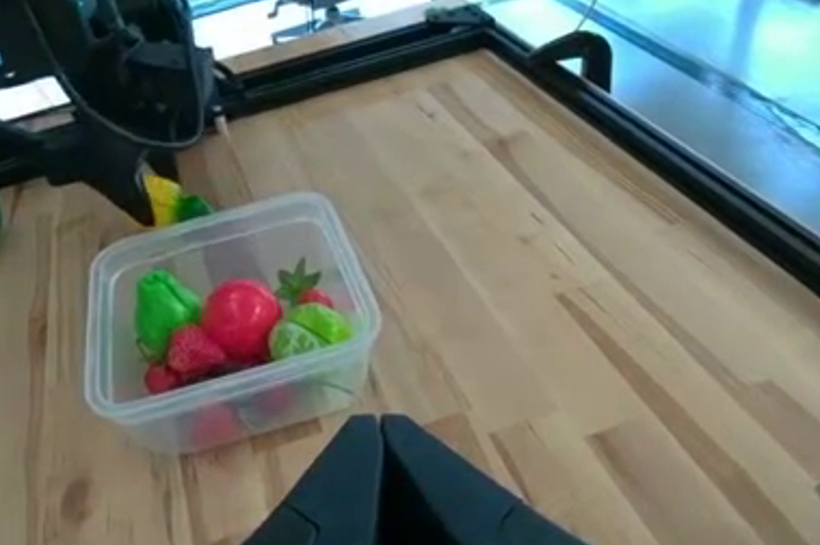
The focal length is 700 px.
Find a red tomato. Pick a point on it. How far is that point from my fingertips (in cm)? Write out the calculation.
Where the fingertips would meet: pixel (382, 441), depth ≈ 10.9 cm
Red tomato: pixel (241, 318), depth ≈ 43.9 cm
Forward = object depth − fingertip depth = 43.9 − 10.9 = 33.0 cm
Right of the fingertips ≈ -5.6 cm
Down from the fingertips ≈ -2.1 cm
Straight-line distance = √(forward² + right² + down²) = √(33.0² + (-5.6)² + (-2.1)²) = 33.5 cm
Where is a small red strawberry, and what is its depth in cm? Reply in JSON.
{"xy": [197, 357], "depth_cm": 44.1}
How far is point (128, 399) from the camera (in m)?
0.429
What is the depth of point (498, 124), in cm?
64.7
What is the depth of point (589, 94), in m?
0.638
